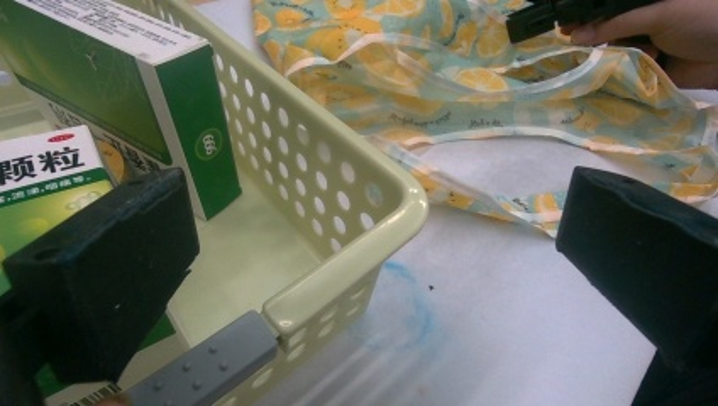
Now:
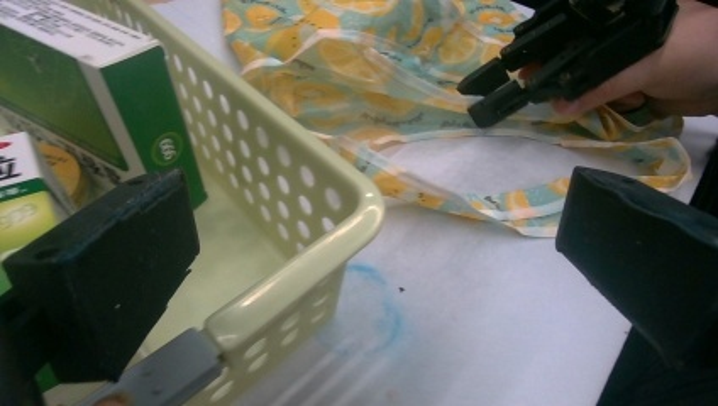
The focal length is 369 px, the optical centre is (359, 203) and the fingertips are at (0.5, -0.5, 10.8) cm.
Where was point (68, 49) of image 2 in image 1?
[126, 48]
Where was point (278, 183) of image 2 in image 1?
[316, 179]
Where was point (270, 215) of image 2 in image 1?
[304, 211]
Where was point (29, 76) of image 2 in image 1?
[85, 73]
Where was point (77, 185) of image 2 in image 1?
[122, 177]
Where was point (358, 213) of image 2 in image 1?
[401, 209]
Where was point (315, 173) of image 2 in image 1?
[356, 168]
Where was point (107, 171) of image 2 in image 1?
[149, 165]
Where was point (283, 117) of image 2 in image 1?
[324, 113]
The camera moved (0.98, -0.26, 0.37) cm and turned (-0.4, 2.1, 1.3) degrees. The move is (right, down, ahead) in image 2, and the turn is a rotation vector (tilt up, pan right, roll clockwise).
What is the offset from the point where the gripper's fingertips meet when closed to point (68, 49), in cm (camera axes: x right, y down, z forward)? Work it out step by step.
Match in image 1: (126, 48)
Lens distortion: small
Corrected for the turn = (126, 48) rotated by (0.4, -2.1, -1.3) degrees = (102, 47)
Disparity in x = 102 - 68 = 34 px
Pixels from centre = 102 - 359 = -257 px
Depth = (focal length * move right - pixels from centre * move ahead) / disparity = (369 * 0.98 - (-257) * 0.37) / 34 = (361.62 - (-95.09)) / 34 = 456.71 / 34 = 13.4 cm
Right of the camera: about -10.7 cm
Down from the camera: about -5.7 cm
From the fingertips = (right, down, depth) - fingertips = (-10.7, -5.7, 13.4) - (0.5, -0.5, 10.8) = (-11.2, -5.2, 2.6) cm
Between the fingers? no
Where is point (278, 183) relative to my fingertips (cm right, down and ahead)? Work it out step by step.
Match in image 1: (316, 179)
Lens distortion: small
Corrected for the turn = (316, 179) rotated by (0.4, -2.1, -1.3) degrees = (302, 177)
Disparity in x = 302 - 278 = 24 px
Pixels from centre = 302 - 359 = -57 px
Depth = (focal length * move right - pixels from centre * move ahead) / disparity = (369 * 0.98 - (-57) * 0.37) / 24 = (361.62 - (-21.09)) / 24 = 382.71 / 24 = 15.9 cm
Right of the camera = (x - centre x) * depth / focal length = (278 - 359) * 15.9 / 369 = -3.5 cm
Down from the camera = (y - centre y) * depth / focal length = (183 - 203) * 15.9 / 369 = -0.9 cm
From the fingertips = (right, down, depth) - fingertips = (-3.5, -0.9, 15.9) - (0.5, -0.5, 10.8) = (-4.0, -0.4, 5.1) cm
Between the fingers? no
